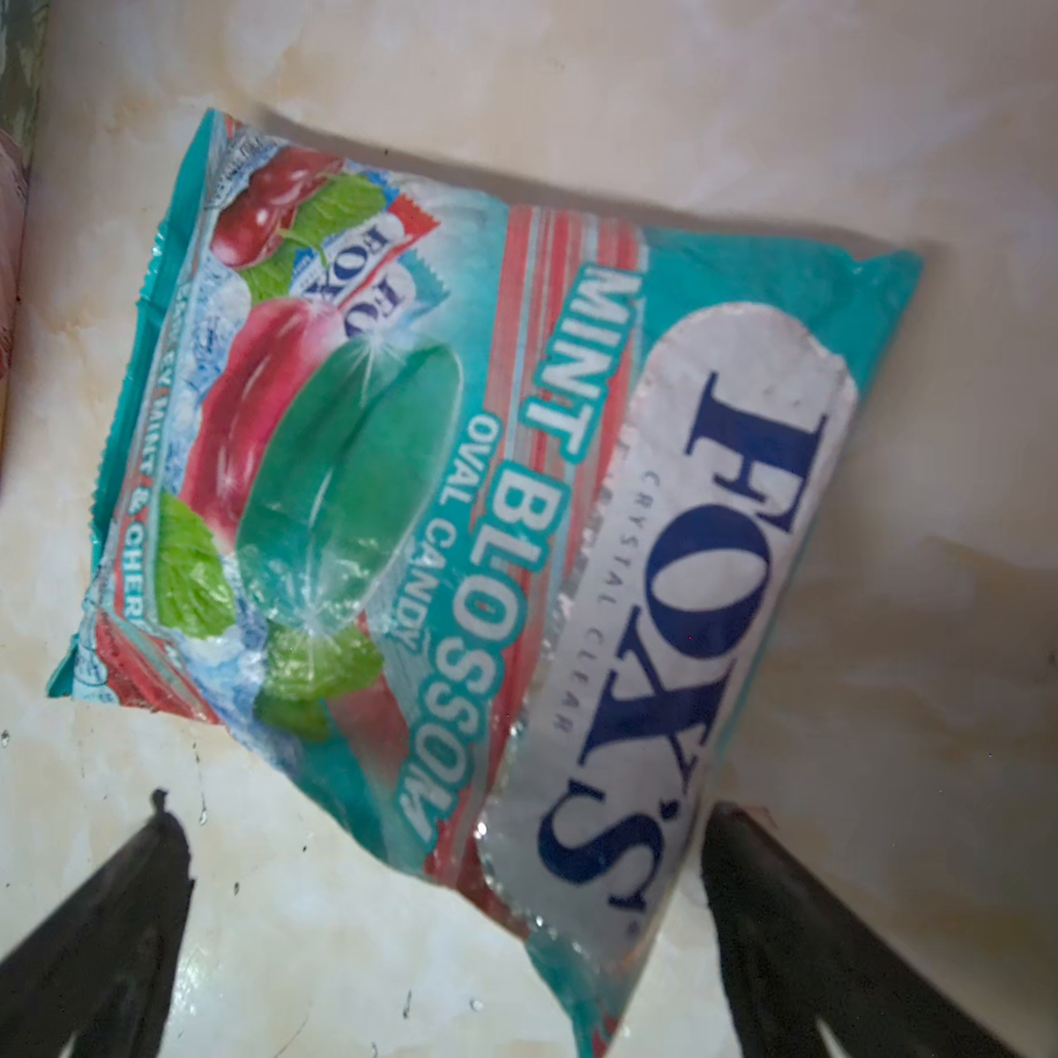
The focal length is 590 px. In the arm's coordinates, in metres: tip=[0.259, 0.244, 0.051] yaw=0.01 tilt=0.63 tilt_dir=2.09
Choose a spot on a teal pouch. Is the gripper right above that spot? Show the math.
Teal pouch: at (445, 512)
Where the gripper would land: (435, 840)
Offset right in the picture ≈ 0.002 m
Offset up in the picture ≈ 0.049 m
Picture right, in the arm's axes = (cos(yaw), sin(yaw)) = (cos(0.01), sin(0.01)) = (1.000, 0.010)
Picture up, in the arm's axes = (-sin(yaw), cos(yaw)) = (-0.010, 1.000)
Move = offset right × picture right + offset up × picture up = 0.002 × (1.000, 0.010) + 0.049 × (-0.010, 1.000) = (0.002, 0.049) m
Target = tip + move = (0.259, 0.244) + (0.002, 0.049) = (0.261, 0.293) m
Distance to move = √(0.002² + 0.049²) = 0.049 m
Lined up (within 0.02 m)? 0.049 ≥ 0.02, so no
